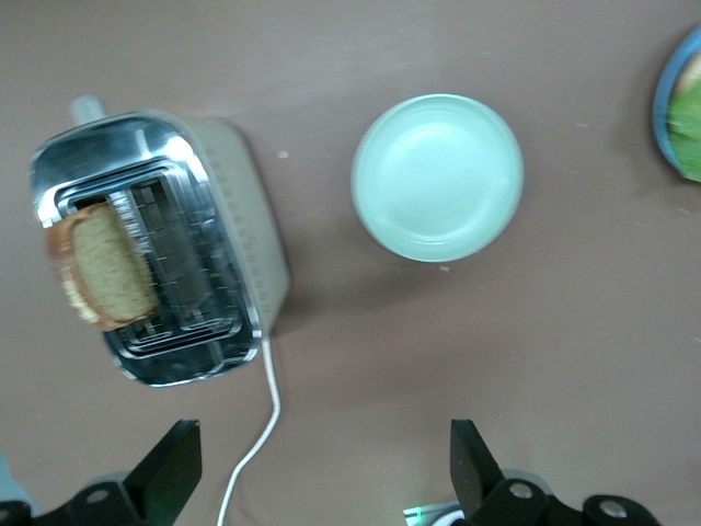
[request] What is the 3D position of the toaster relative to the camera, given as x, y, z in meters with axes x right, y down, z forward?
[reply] -0.148, -0.073, 0.356
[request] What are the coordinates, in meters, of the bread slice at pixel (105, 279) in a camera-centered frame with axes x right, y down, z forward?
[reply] -0.211, 0.011, 0.358
